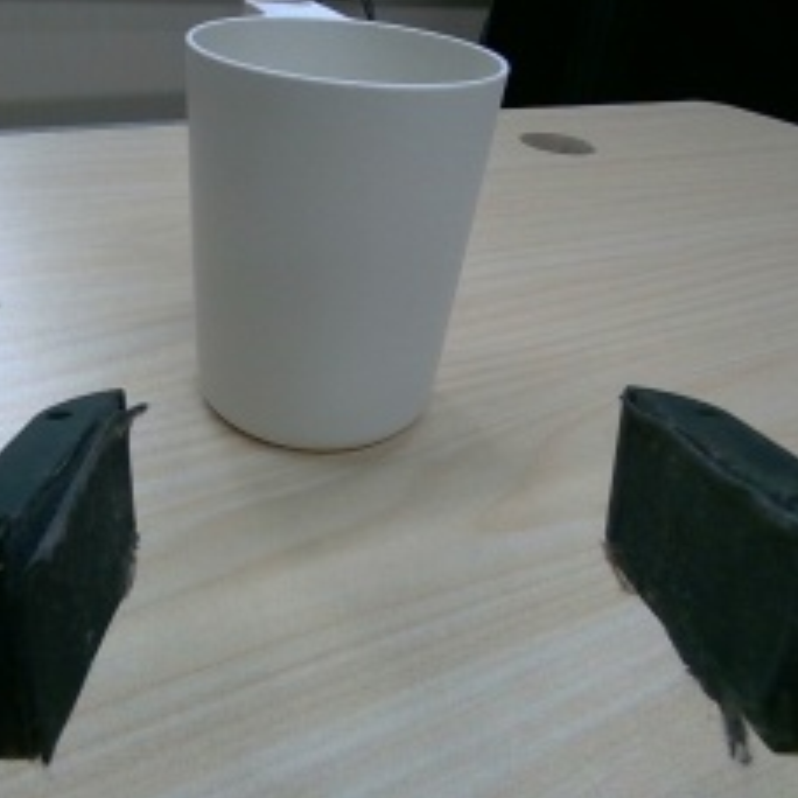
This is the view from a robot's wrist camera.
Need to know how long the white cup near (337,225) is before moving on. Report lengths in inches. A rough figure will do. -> 5 in
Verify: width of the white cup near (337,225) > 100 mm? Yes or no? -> no
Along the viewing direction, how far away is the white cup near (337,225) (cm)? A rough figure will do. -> 17 cm
